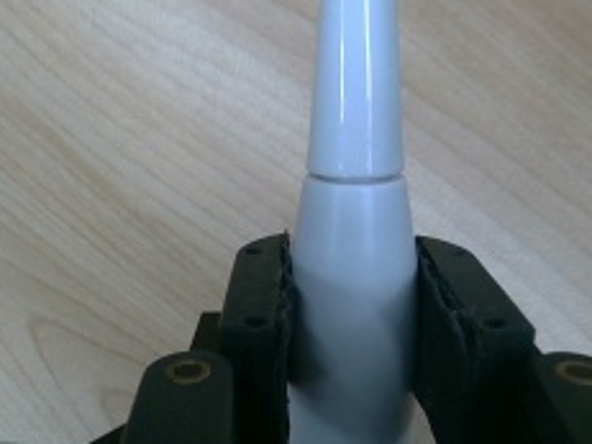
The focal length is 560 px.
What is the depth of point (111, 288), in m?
0.158
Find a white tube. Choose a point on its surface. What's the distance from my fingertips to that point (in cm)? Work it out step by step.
Where the fingertips would meet: pixel (345, 278), depth ≈ 11.2 cm
White tube: pixel (352, 242), depth ≈ 8.4 cm
Ahead = object depth - fingertip depth = 8.4 - 11.2 = -2.8 cm
Right of the fingertips ≈ -0.1 cm
Down from the fingertips ≈ -0.7 cm
Straight-line distance = sqrt(ahead^2 + right^2 + down^2) = sqrt((-2.8)^2 + (-0.1)^2 + (-0.7)^2) = 2.9 cm
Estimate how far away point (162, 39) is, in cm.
16.1
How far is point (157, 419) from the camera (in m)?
0.062
